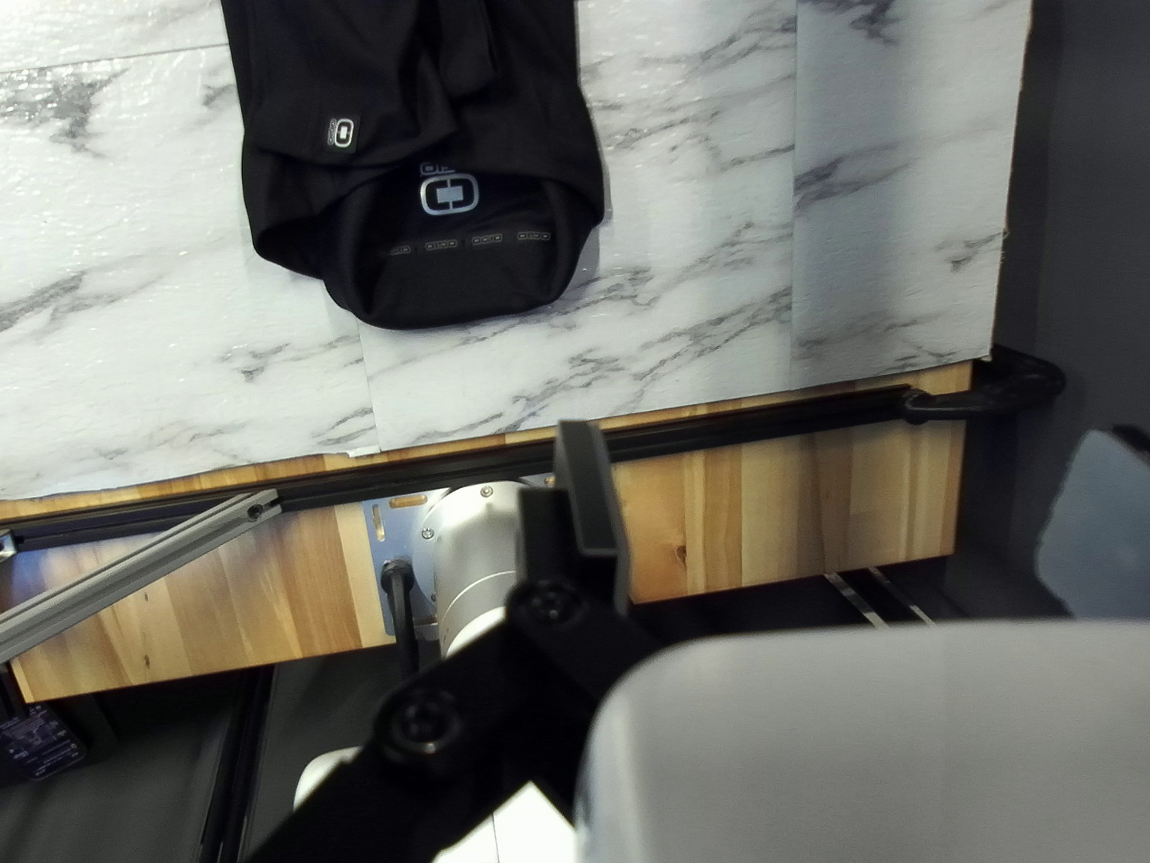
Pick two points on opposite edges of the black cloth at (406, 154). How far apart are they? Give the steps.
Actual size ≈ 21.5 cm
Edge pixels: (242, 172), (593, 134)
Size in pixels = sqrt((593 - 242)^2 + (172 - 134)^2) = 353 px
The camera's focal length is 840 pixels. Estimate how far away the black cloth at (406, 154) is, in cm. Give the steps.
Distance = focal length * actual size / size in pixels = 840 * 21.5 / 353 = 51.2 cm
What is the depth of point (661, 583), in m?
0.682
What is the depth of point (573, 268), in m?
0.536
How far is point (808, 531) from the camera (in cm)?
67.8
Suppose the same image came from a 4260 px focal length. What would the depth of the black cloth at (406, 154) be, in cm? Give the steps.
Distance = focal length * actual size / size in pixels = 4260 * 21.5 / 353 = 259.5 cm
